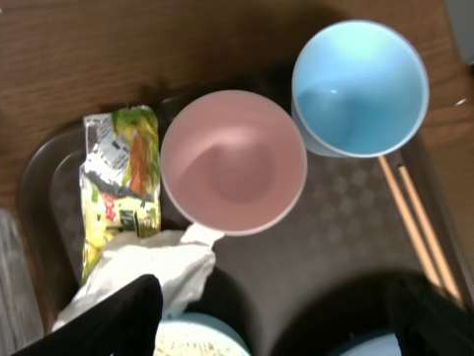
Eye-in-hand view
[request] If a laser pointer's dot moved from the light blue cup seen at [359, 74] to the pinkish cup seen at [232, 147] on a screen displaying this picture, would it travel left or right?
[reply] Left
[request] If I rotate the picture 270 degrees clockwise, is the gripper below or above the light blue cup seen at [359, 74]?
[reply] Below
